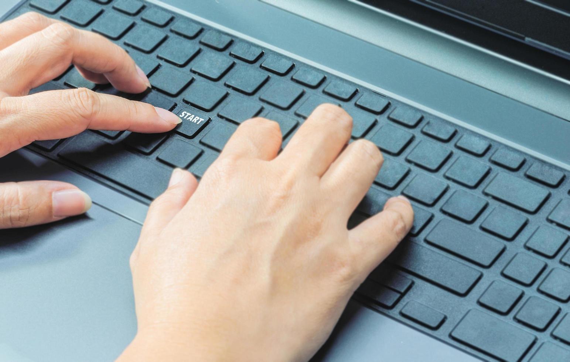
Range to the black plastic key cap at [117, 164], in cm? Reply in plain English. Roughly 41.0 centimetres.
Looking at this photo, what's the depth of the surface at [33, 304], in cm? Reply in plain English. It's 37.7 centimetres away.
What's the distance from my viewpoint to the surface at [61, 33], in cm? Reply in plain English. Approximately 42.7 centimetres.
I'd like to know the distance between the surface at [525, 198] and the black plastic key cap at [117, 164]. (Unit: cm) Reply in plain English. Estimated: 17.6 centimetres.
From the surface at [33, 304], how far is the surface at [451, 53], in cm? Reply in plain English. Straight line: 22.0 centimetres.
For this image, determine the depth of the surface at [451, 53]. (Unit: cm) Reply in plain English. The surface at [451, 53] sits about 43.8 centimetres away.
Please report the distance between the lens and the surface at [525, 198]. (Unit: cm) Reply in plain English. It's about 38.7 centimetres away.
